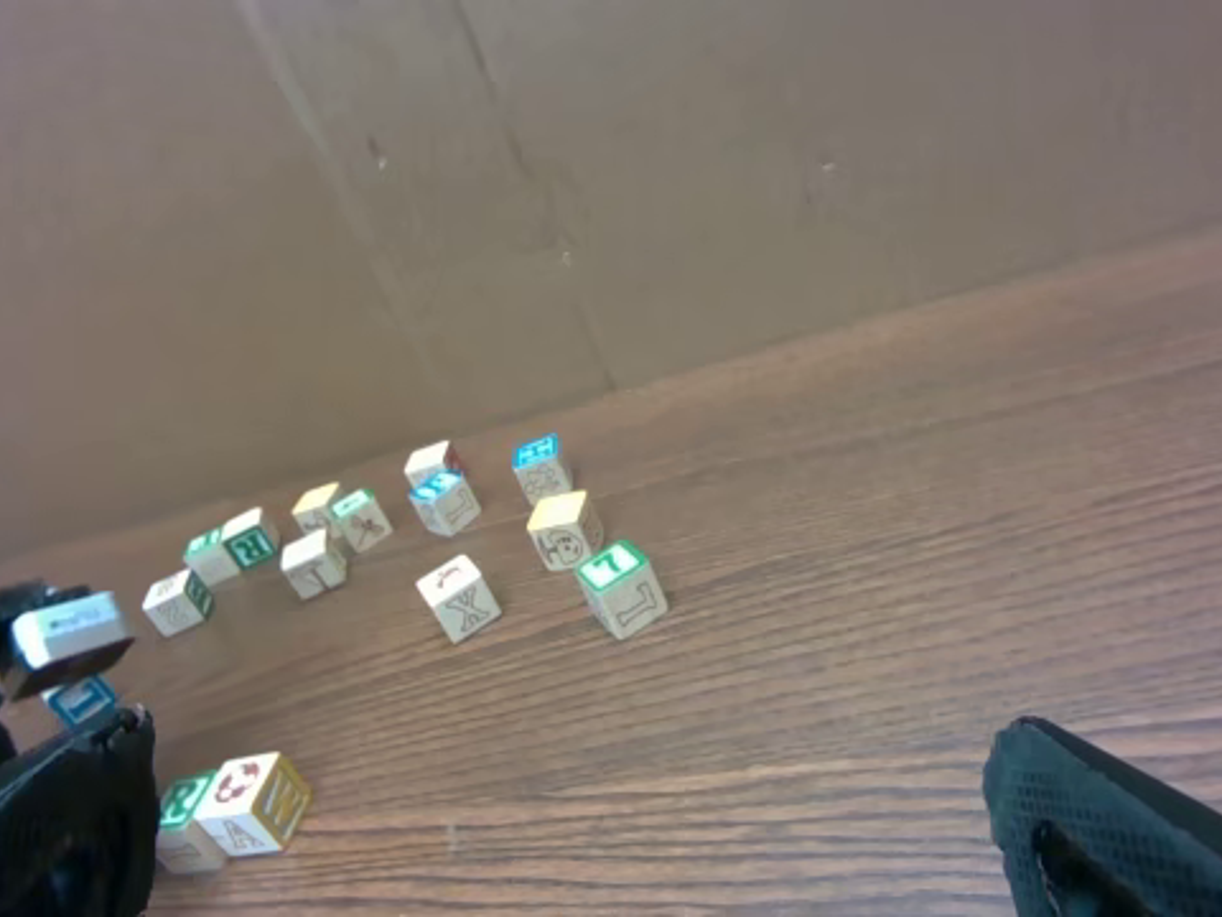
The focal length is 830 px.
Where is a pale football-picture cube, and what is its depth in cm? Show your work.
Pixel: (454, 587)
Edges: (441, 568), (479, 629)
Size in pixels = sqrt((479 - 441)^2 + (629 - 568)^2) = 72 px
Actual size: about 3.8 cm
Distance = focal length * actual size / size in pixels = 830 * 3.8 / 72 = 43.8 cm
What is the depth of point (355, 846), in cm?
34.4
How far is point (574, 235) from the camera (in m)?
0.591
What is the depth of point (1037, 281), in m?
0.542
